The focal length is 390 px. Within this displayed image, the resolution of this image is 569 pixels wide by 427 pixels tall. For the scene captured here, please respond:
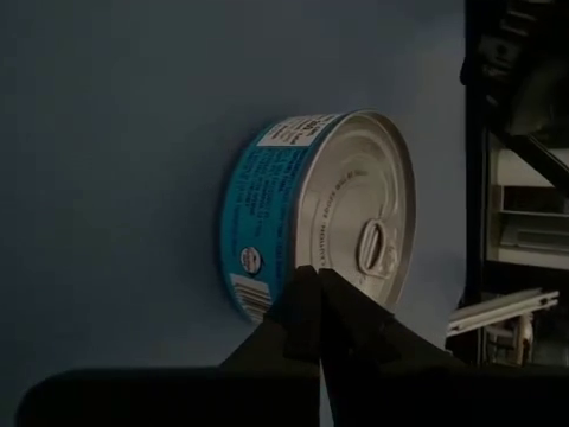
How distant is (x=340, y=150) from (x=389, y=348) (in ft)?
0.337

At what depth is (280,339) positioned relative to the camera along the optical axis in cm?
6.4

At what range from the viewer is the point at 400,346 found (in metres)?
0.062

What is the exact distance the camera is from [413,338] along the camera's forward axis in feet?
0.214

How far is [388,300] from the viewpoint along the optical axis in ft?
0.631

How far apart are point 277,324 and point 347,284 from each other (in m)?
0.026

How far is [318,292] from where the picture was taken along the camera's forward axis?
85 millimetres

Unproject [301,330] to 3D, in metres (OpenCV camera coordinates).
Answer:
(0.003, 0.021, 0.067)

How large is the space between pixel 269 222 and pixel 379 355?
0.288ft

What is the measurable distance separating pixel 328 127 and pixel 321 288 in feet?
0.254

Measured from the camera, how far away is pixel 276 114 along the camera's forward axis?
186 mm

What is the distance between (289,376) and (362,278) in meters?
0.142

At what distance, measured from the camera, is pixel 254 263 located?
14.6 cm

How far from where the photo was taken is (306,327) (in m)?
0.068

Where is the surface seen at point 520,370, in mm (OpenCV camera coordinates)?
(22, 15, 36)

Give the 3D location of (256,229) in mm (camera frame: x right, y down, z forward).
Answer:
(-11, 6, 146)

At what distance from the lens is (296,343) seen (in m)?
0.063
